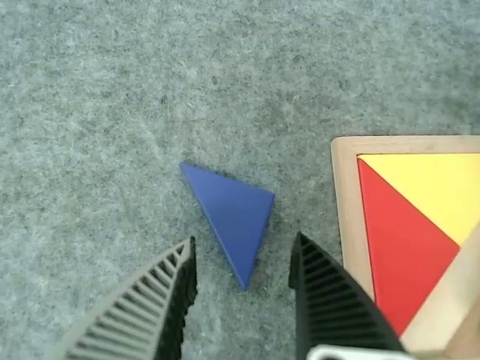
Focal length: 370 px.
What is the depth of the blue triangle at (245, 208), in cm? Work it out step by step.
True span ≈ 3.3 cm
Endpoints: (212, 226), (273, 194)
Apparent span = √((273 − 212)² + (226 − 194)²) = 69 px
Distance from the camera = focal length × true span / apparent span = 370 × 3.3 / 69 = 17.7 cm
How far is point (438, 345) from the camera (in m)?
0.18
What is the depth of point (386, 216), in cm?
18.7
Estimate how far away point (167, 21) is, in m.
0.20
